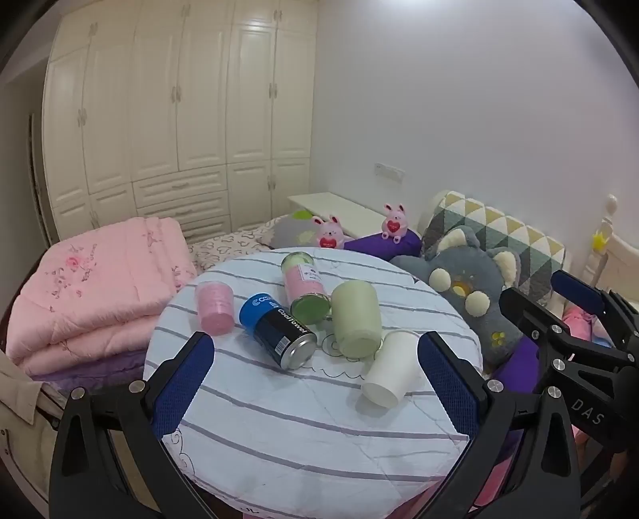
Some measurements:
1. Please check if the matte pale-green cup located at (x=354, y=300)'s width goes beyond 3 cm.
Yes.
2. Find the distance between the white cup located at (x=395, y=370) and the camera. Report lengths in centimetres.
26.3 cm.
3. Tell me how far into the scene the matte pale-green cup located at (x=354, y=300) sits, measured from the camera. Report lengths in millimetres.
362 mm.
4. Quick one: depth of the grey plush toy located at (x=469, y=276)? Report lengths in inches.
30.9 in.
